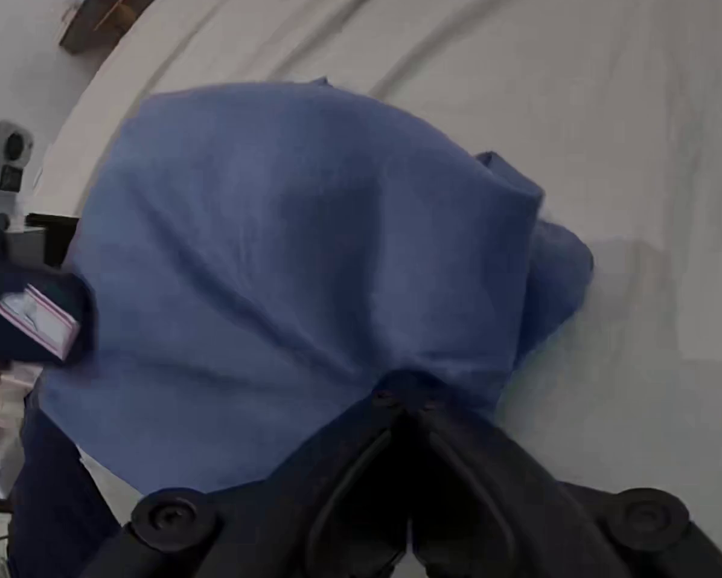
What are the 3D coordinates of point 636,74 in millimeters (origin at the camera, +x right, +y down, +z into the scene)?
(119, -90, 95)

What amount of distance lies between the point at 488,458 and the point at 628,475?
0.067 meters

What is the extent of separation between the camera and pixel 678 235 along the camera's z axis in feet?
0.271

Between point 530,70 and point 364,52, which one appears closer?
point 530,70

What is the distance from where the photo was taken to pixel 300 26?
0.680ft

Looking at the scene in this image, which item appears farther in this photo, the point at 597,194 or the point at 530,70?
the point at 530,70

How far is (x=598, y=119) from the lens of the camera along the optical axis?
10.1 centimetres

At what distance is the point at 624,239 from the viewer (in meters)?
0.093

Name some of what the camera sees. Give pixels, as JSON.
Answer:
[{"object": "shirt", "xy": [299, 270]}]

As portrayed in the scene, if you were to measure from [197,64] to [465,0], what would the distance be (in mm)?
275

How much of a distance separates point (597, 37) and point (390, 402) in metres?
0.182

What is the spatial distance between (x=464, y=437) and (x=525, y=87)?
0.137m

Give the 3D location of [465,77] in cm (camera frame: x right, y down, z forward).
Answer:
(4.6, -9.7, 13.3)

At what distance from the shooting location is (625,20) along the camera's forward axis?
0.099 m

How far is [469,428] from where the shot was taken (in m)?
0.077

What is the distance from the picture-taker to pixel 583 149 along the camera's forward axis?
0.338 ft

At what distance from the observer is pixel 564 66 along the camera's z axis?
0.365ft

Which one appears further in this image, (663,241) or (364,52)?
(364,52)
